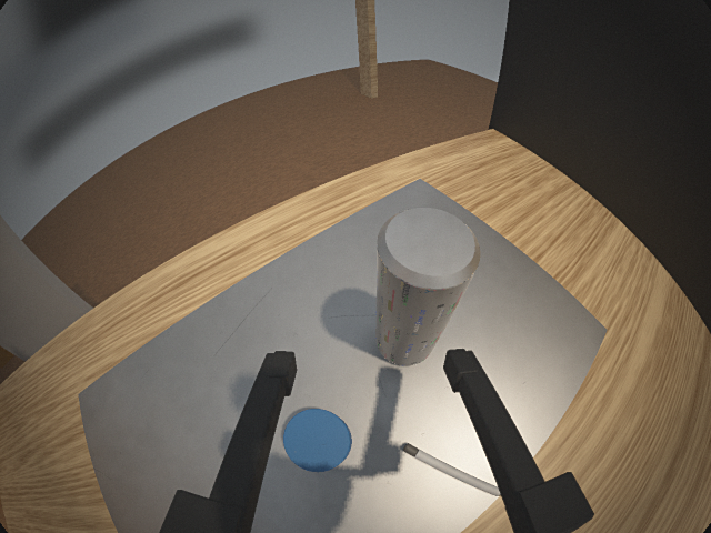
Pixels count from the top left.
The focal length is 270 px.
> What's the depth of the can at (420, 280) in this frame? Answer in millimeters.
117 millimeters
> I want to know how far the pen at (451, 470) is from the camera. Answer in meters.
0.158 meters
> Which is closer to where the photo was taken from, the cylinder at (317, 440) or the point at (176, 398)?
the cylinder at (317, 440)
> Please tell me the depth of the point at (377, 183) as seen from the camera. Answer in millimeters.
375 millimeters
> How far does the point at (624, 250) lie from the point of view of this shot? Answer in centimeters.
27.9 centimeters
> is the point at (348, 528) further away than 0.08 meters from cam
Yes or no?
yes
